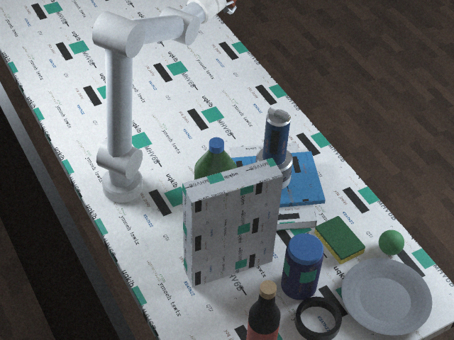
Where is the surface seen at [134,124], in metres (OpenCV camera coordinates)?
(-0.238, -0.118, 1.945)

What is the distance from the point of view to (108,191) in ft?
5.745

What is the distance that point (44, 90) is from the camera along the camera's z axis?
2020 millimetres

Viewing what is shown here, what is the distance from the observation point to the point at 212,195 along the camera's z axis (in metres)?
1.420

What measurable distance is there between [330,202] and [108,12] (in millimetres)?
684

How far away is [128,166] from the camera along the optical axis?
5.536 feet

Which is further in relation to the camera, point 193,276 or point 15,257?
point 15,257

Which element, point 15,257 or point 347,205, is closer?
point 347,205

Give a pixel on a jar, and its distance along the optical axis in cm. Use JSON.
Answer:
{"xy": [302, 266], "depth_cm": 151.3}

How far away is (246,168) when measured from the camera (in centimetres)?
146.8

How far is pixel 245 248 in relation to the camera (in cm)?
159.0

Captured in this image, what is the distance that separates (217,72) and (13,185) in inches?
26.25

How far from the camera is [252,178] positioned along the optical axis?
1.451 metres

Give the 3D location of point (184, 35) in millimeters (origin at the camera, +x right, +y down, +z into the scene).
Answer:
(-99, -317, 1780)

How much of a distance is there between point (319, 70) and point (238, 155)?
1.378 meters

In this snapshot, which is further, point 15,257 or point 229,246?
point 15,257

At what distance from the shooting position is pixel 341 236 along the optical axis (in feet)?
5.560

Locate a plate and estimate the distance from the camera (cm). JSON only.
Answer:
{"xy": [386, 296], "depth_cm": 161.6}

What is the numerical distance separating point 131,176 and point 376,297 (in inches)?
23.79
